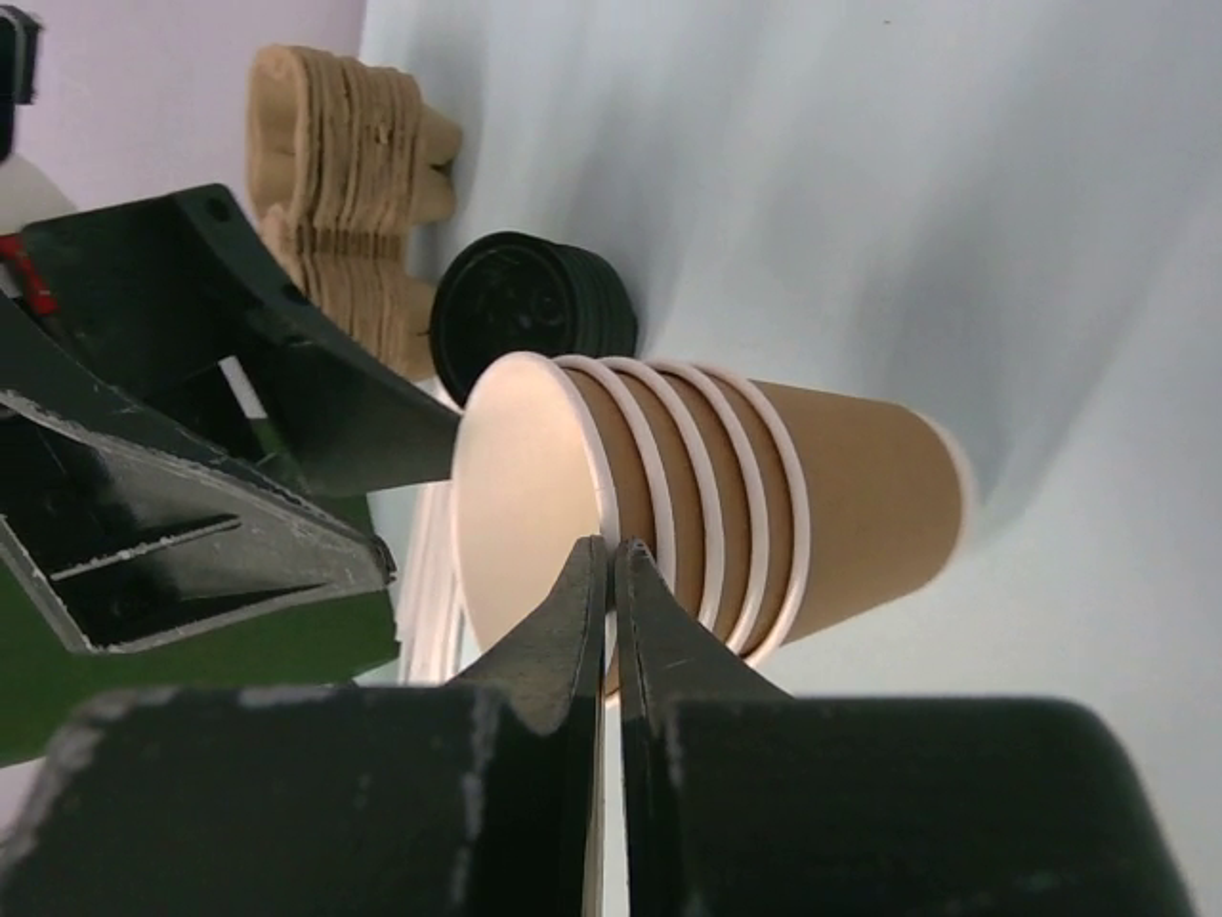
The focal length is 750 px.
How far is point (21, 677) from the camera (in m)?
0.44
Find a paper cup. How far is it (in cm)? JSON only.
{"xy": [736, 469], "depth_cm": 17.2}
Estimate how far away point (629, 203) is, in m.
0.38
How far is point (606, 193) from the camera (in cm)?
39.3
